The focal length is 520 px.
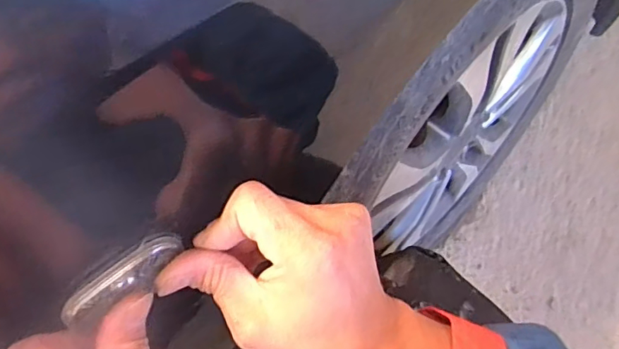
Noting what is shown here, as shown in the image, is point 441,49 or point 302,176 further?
point 441,49

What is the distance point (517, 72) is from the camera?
0.70 meters

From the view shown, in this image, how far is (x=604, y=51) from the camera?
1115mm

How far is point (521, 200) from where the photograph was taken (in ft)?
3.32

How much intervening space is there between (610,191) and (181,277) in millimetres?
988

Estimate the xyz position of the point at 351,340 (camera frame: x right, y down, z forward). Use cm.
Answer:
(2.3, 8.8, 27.3)

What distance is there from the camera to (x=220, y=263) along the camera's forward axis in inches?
11.04

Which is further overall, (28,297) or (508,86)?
(508,86)

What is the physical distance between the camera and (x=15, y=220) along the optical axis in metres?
0.32

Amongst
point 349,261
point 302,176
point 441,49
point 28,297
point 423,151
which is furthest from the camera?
point 423,151

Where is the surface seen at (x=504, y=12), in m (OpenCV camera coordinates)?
(0.177, -0.147, 0.463)

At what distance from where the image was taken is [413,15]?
0.92 metres

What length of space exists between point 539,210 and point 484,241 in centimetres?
14.2

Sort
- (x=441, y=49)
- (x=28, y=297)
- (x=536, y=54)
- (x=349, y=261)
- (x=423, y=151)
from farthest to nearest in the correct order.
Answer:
1. (x=536, y=54)
2. (x=423, y=151)
3. (x=441, y=49)
4. (x=28, y=297)
5. (x=349, y=261)

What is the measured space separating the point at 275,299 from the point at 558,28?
0.62 m

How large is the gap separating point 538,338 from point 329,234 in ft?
0.69

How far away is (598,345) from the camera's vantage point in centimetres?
87.3

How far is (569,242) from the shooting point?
0.97m

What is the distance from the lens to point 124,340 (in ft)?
0.86

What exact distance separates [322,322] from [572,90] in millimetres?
1023

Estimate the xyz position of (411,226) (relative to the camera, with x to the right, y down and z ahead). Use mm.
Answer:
(154, 78, 769)

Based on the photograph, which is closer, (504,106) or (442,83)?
(442,83)

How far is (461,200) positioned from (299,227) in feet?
2.31
